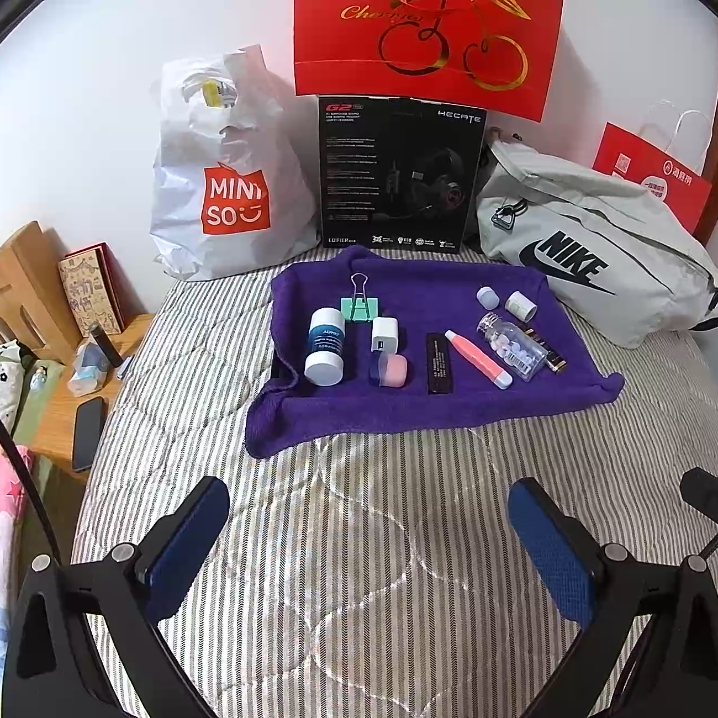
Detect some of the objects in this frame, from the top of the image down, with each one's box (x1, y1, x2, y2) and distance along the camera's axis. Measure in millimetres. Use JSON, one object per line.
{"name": "white plastic bag", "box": [151, 46, 316, 280], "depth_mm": 323}
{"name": "black headset box", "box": [319, 96, 486, 253], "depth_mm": 383}
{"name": "purple towel", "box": [245, 246, 624, 458], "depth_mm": 409}
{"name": "green binder clip", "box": [340, 273, 378, 322], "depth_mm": 374}
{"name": "clear glass bottle", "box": [478, 312, 547, 382], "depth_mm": 321}
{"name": "white power adapter", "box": [371, 316, 399, 354], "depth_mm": 332}
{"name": "pink highlighter pen", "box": [445, 331, 513, 390], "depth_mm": 323}
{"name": "black smartphone", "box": [72, 397, 105, 472], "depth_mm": 470}

